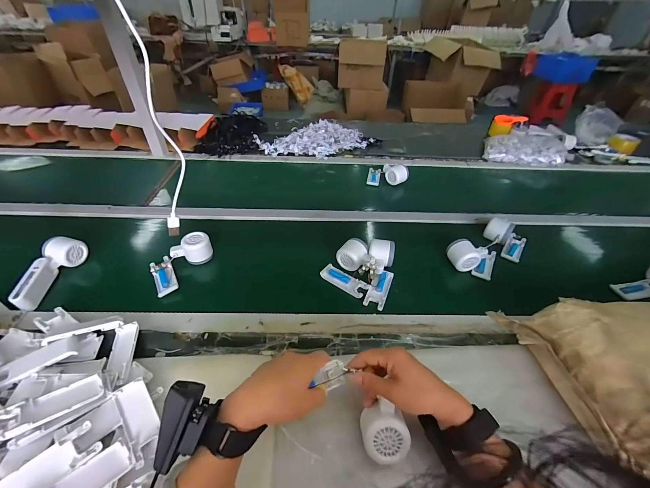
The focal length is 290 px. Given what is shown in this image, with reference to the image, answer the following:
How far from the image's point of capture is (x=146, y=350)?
1.559ft

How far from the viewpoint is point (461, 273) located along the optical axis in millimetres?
646

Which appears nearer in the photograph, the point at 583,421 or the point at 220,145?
the point at 583,421

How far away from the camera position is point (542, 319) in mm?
426

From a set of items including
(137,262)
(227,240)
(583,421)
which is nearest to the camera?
(583,421)

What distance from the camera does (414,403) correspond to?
1.110 feet

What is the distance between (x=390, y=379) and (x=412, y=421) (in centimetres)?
9.2

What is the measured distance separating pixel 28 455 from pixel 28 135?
1.23m

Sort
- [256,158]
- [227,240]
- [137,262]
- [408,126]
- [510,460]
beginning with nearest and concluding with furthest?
[510,460]
[137,262]
[227,240]
[256,158]
[408,126]

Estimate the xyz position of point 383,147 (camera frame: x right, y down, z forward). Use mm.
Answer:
(241, -397, 1174)

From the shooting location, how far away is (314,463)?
37.7cm

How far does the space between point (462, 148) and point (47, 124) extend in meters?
1.61

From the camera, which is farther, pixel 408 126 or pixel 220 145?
pixel 408 126

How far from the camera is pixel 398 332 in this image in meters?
0.52

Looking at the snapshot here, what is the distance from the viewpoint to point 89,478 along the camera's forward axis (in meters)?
0.34

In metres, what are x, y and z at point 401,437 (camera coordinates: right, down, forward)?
(0.094, 0.237, 0.351)

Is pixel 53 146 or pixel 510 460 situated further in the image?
pixel 53 146

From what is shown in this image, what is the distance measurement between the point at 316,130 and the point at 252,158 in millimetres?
272

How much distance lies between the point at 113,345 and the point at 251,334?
0.22m

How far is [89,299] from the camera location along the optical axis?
61.1 cm

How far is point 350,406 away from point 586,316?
1.157 ft

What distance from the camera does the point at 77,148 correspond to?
1.04 meters

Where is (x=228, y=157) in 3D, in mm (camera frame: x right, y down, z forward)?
(-346, -311, 1029)
